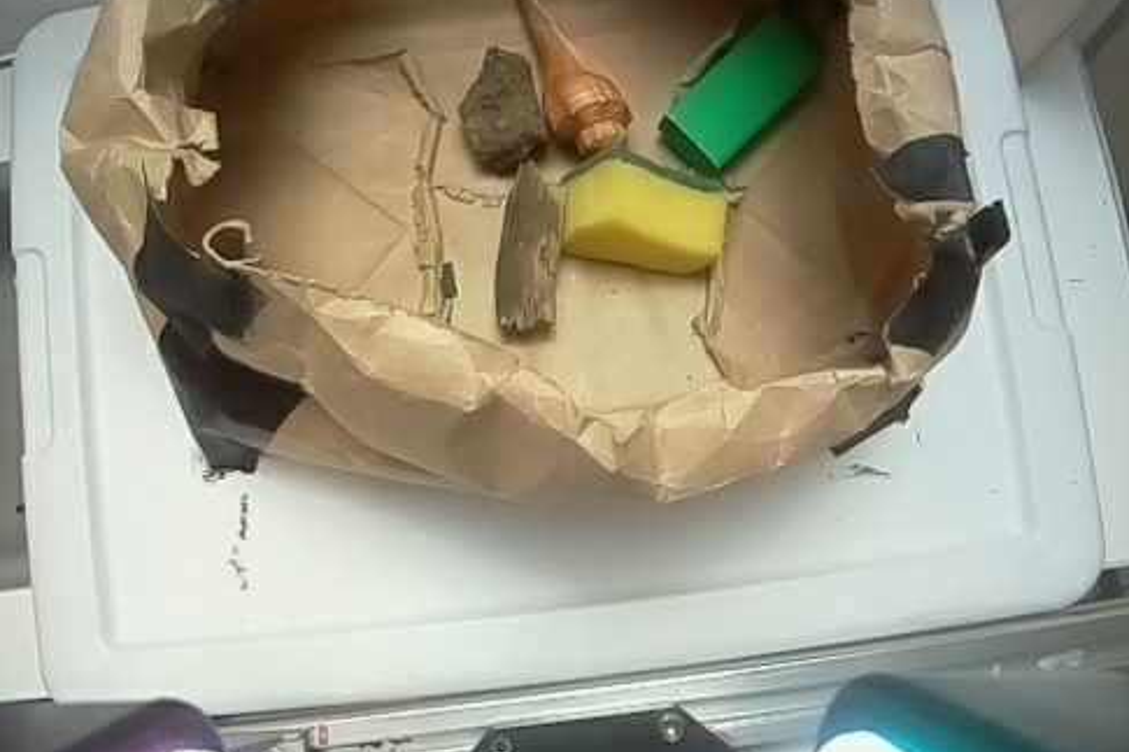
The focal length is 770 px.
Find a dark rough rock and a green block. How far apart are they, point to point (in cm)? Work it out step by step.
Dark rough rock: at (503, 110), depth ≈ 28.8 cm
Green block: at (746, 91), depth ≈ 28.2 cm
Difference across the image ≈ 9.1 cm
Depth difference = 28.8 − 28.2 = 0.6 cm
Distance = √(difference across the image² + depth difference²) = √(9.1² + 0.6²) = 9.1 cm
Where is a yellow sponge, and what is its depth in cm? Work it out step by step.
Location: (643, 217)
Edge pixels: (565, 197), (725, 227)
Size in the image = √((725 − 565)² + (227 − 197)²) = 163 px
Actual size ≈ 6.0 cm
Distance from the camera = focal length × actual size ÷ size in the image = 770 × 6.0 ÷ 163 = 28.3 cm
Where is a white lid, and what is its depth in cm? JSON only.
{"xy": [494, 583], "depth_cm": 28.1}
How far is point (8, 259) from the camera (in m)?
0.298
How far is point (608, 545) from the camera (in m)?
0.282
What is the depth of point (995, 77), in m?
0.296
